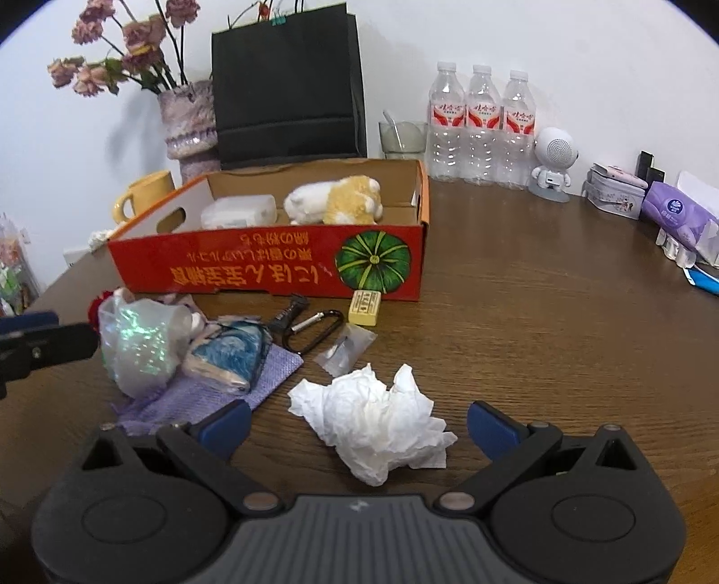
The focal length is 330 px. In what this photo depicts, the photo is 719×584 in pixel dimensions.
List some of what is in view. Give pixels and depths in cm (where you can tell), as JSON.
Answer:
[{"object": "shiny plastic bag", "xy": [139, 346], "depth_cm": 16.6}, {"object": "red cardboard box", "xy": [270, 265], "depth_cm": 27.3}, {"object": "purple cloth", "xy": [202, 395], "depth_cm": 19.3}, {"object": "purple tissue pack", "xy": [679, 216]}, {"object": "glass", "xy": [402, 139]}, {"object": "carabiner", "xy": [315, 330], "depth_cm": 26.0}]

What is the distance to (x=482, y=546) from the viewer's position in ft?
0.140

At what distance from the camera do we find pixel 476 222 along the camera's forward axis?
0.414 m

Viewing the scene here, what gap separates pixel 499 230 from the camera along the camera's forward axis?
1.287 ft

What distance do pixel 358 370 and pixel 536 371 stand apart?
0.430ft

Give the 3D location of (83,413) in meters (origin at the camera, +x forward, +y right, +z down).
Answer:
(0.196, -0.229, 0.075)

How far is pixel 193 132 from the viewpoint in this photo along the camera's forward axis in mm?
496

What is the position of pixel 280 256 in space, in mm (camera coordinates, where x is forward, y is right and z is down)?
(265, -67, -54)

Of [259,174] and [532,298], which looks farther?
[259,174]

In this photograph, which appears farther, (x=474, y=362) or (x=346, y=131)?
(x=346, y=131)

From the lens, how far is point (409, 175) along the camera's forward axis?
0.419 metres

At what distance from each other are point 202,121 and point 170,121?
67 millimetres

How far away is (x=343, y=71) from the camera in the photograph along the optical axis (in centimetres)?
40.2

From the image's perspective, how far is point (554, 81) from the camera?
16.36 inches

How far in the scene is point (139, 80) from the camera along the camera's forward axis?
40.3 cm

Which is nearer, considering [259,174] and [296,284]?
[296,284]

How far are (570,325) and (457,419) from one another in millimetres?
147

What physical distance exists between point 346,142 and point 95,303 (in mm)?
426
